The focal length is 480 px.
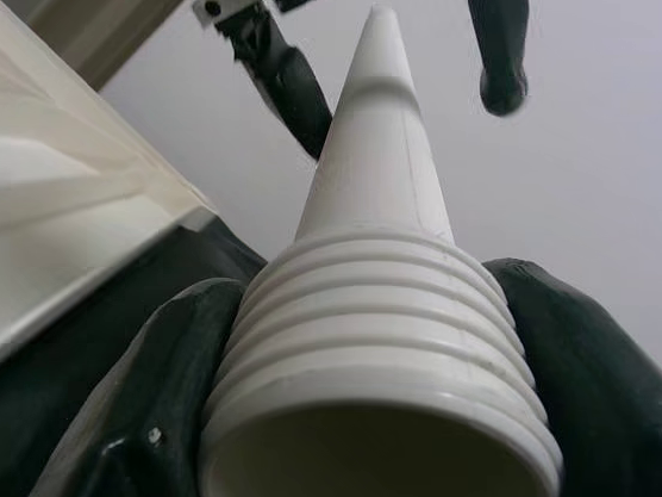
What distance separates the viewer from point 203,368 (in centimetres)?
6.5

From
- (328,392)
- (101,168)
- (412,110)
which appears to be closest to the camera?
(328,392)

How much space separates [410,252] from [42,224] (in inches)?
9.88

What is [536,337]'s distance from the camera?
0.227 ft

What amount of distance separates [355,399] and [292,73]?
16.2 centimetres

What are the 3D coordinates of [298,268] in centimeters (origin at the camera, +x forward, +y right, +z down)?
(6.8, -0.5, 0.3)

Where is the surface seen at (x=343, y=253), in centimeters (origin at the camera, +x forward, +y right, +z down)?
(6.6, 0.2, 0.1)

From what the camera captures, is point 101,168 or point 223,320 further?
point 101,168

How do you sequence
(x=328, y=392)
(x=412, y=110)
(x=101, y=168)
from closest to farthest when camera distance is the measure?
(x=328, y=392) < (x=412, y=110) < (x=101, y=168)

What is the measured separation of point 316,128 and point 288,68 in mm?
27

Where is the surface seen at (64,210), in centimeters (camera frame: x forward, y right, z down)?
(29.2, -16.7, -2.4)

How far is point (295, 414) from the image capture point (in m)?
0.06

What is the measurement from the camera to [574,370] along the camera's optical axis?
0.207 ft

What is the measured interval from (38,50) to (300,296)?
1.845ft

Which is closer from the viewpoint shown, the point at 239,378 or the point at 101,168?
the point at 239,378

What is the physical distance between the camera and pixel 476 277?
0.07m

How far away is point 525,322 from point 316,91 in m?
0.15

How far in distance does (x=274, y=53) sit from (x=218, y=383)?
151 mm

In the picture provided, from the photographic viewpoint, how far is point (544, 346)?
68 millimetres

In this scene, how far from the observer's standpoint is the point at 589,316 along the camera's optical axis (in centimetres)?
6.8

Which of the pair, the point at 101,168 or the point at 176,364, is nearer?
the point at 176,364

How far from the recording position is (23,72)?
0.46 meters

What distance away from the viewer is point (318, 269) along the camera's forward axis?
0.07 metres
